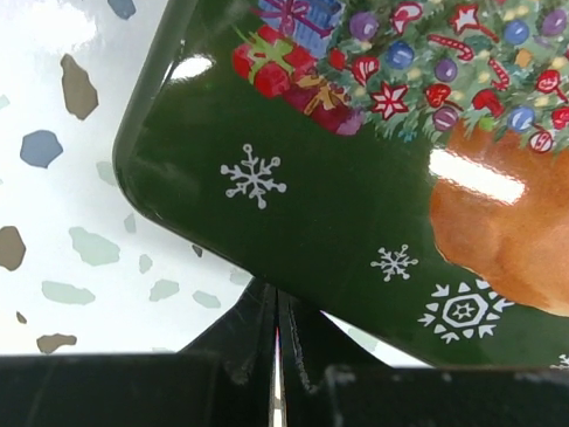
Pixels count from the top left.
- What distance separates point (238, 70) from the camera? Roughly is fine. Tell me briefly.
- Point (238, 70) sits 8 cm from the camera.
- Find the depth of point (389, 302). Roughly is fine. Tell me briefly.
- In this image, the depth of point (389, 302) is roughly 10 cm.
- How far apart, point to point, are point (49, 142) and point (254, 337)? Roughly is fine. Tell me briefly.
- Point (49, 142) and point (254, 337) sit about 11 cm from each other.
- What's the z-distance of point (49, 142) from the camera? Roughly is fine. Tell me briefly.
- The distance from the camera to point (49, 142) is 15 cm.
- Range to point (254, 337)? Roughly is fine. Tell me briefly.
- In this image, the depth of point (254, 337) is roughly 9 cm.
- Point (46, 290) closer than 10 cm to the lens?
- no
